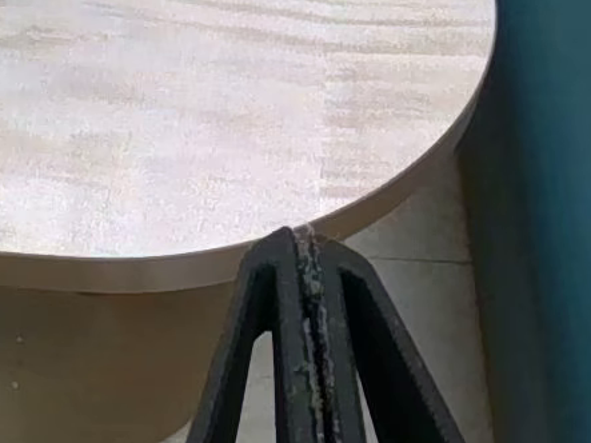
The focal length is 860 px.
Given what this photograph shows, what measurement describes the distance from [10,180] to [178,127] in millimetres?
63

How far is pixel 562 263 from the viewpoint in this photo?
0.72 m

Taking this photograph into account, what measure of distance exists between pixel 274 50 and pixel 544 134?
509 millimetres

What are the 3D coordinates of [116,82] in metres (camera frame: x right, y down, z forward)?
(-0.068, -0.053, 0.326)

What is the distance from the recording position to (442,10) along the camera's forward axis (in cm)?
35.1

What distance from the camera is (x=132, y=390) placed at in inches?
39.48

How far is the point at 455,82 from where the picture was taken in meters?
0.33

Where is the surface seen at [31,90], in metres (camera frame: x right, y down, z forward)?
(-0.101, -0.050, 0.324)

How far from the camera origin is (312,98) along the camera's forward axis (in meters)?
0.32

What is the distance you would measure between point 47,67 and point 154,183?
73 millimetres

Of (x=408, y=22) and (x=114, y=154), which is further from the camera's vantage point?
(x=408, y=22)

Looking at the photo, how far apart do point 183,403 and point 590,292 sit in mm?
504

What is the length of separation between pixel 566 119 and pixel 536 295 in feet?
0.52

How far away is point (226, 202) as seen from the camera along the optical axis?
0.29 m

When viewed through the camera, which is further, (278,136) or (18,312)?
(18,312)

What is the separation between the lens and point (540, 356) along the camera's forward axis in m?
0.73

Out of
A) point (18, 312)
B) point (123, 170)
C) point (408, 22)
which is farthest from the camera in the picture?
point (18, 312)

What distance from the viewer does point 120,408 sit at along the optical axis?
98.9cm

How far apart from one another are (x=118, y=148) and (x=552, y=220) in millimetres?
523

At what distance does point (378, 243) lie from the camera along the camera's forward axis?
116.2cm

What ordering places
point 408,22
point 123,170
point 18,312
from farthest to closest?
point 18,312
point 408,22
point 123,170

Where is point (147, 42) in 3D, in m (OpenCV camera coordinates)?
(-0.059, -0.070, 0.339)

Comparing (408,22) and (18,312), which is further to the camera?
(18,312)
